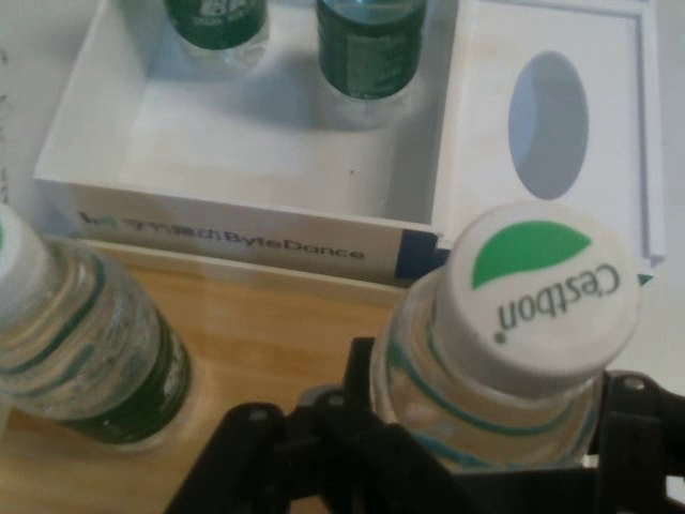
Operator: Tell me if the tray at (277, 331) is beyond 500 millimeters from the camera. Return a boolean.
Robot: False
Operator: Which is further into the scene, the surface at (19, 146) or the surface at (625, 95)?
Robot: surface at (19, 146)
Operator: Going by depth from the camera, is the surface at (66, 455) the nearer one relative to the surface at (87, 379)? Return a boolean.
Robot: False
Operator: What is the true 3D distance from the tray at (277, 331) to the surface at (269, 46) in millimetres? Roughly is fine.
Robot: 199
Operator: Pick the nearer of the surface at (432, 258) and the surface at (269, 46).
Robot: surface at (432, 258)
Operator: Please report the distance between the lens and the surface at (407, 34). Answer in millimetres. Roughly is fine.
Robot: 342
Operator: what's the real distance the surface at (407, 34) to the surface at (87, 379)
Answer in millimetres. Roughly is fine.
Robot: 232
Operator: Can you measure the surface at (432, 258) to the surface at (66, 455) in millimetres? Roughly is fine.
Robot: 210
